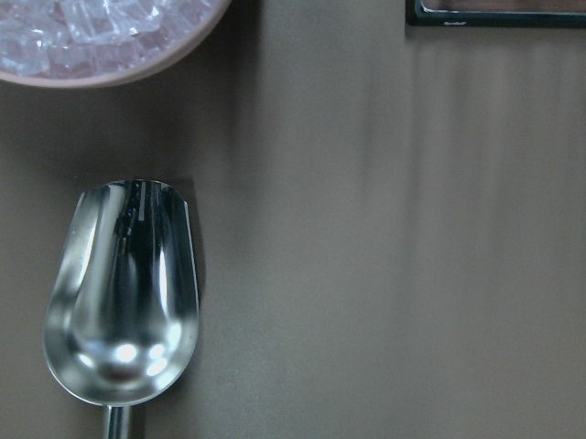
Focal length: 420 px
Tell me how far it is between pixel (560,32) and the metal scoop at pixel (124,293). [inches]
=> about 14.9 inches
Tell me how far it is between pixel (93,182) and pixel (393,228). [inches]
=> about 8.8 inches
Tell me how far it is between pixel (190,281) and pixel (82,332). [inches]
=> about 3.0 inches
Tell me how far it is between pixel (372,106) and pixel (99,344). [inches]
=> about 10.0 inches
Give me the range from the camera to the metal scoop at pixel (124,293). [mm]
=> about 285 millimetres
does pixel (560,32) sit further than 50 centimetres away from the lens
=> no
